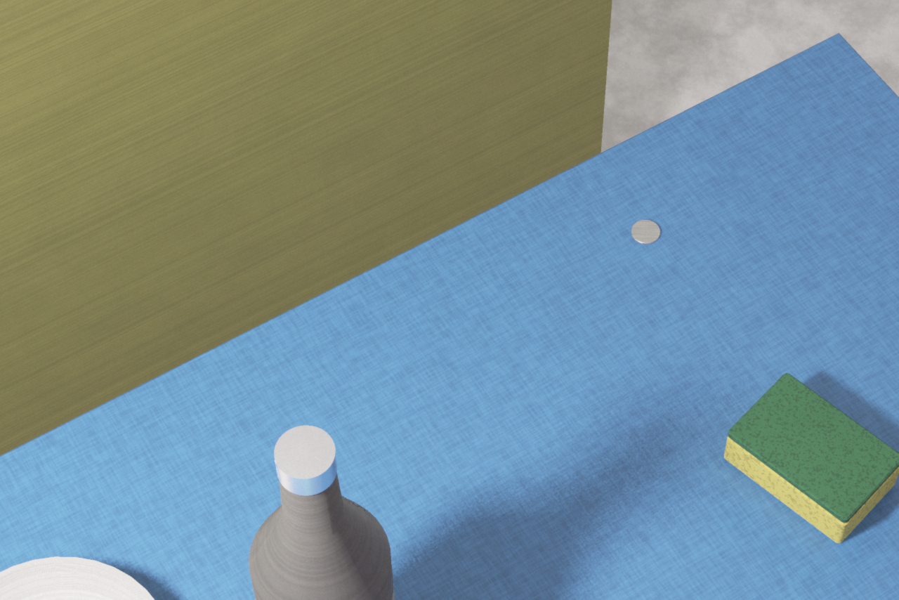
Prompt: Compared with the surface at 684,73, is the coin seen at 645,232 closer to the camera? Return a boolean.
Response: True

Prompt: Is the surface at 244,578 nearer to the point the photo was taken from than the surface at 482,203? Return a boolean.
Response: True

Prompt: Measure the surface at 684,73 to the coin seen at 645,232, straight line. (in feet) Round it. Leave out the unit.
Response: 3

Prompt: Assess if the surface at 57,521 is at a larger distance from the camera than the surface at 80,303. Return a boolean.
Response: False

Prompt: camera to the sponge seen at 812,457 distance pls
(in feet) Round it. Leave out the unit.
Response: 4

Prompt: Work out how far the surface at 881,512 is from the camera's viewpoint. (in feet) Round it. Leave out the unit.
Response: 4

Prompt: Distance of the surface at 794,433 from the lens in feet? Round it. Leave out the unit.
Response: 4

